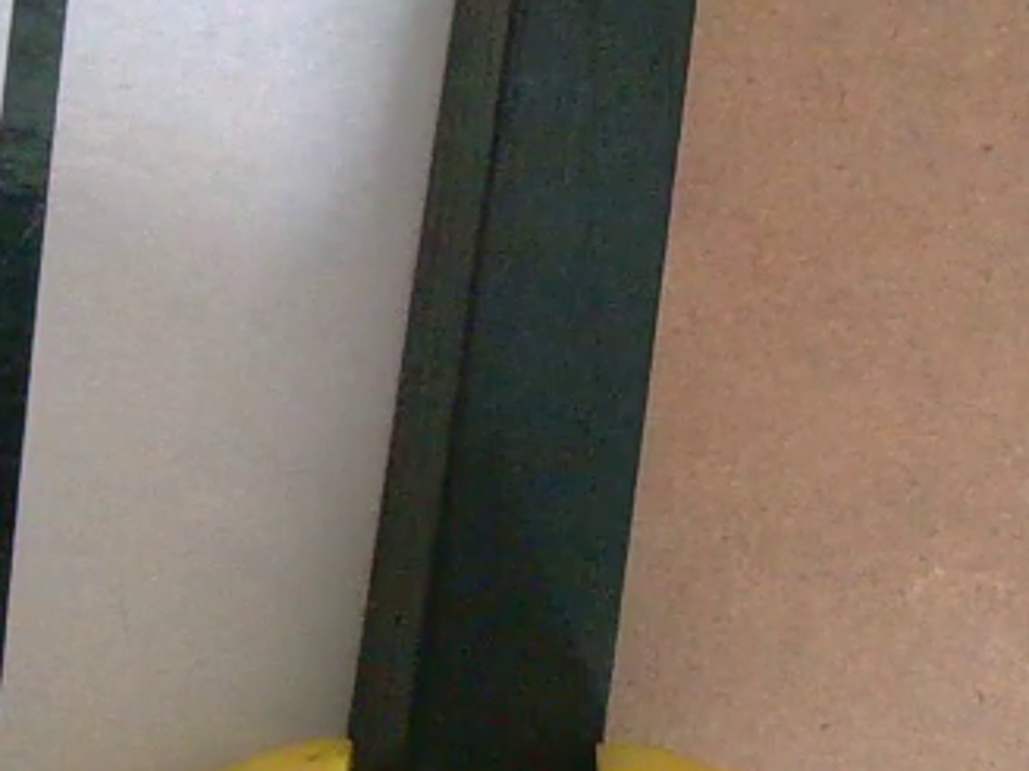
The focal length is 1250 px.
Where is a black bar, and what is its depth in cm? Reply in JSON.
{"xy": [481, 684], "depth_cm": 9.0}
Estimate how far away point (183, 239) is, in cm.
9.6
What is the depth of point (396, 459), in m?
0.098
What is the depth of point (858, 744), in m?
0.113
